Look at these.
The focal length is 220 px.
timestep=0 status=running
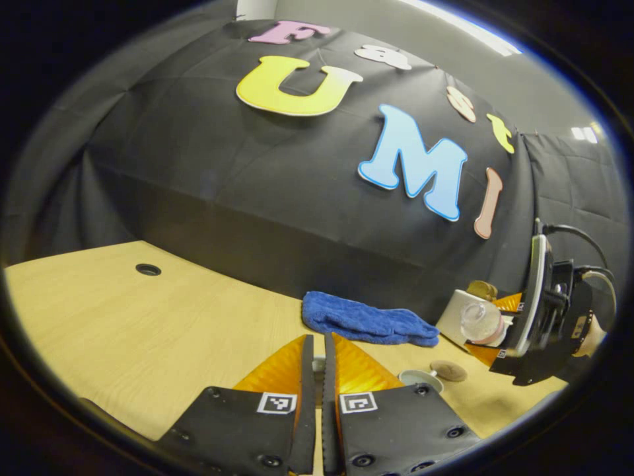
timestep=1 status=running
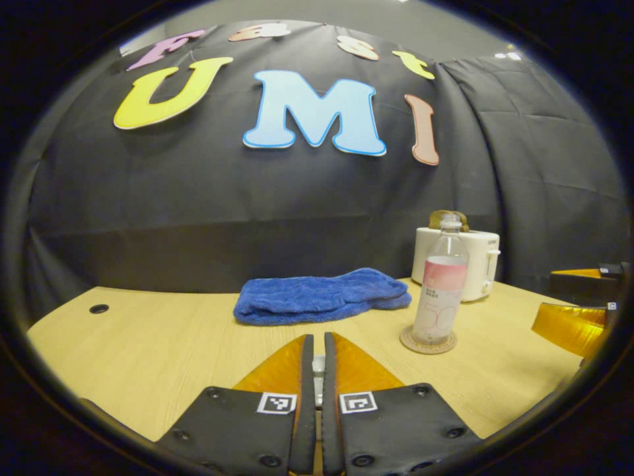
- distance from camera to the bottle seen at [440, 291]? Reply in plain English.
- The bottle seen at [440, 291] sits 22.8 cm from the camera.
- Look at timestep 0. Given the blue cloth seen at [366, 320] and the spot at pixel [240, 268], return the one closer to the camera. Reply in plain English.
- Weighing the blue cloth seen at [366, 320] against the spot at pixel [240, 268] for camera distance, the nearer is the blue cloth seen at [366, 320].
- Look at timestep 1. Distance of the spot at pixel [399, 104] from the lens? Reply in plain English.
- Looking through the camera, the spot at pixel [399, 104] is about 54.7 cm away.
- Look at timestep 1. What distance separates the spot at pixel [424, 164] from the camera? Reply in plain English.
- The distance between the camera and the spot at pixel [424, 164] comes out to 59.0 cm.
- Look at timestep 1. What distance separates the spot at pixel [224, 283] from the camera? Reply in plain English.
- The camera is separated from the spot at pixel [224, 283] by 46.0 cm.
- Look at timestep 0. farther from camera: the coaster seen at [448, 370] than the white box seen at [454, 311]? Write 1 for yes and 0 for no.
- 0
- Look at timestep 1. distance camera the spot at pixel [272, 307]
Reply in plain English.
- The range from the camera to the spot at pixel [272, 307] is 33.6 cm.
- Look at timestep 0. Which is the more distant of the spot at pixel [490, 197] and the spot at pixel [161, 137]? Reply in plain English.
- As for the spot at pixel [490, 197] and the spot at pixel [161, 137], the farther away is the spot at pixel [490, 197].
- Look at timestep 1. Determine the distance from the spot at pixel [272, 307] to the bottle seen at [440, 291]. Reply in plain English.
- The 3D distance between the spot at pixel [272, 307] and the bottle seen at [440, 291] comes to 26.4 cm.
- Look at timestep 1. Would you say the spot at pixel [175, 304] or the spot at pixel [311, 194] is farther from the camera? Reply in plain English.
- Seen from the camera, of the spot at pixel [175, 304] and the spot at pixel [311, 194] the further one is the spot at pixel [311, 194].
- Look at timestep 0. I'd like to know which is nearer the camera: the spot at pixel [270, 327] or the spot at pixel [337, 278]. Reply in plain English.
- Of the spot at pixel [270, 327] and the spot at pixel [337, 278], the one in front from the camera's view is the spot at pixel [270, 327].
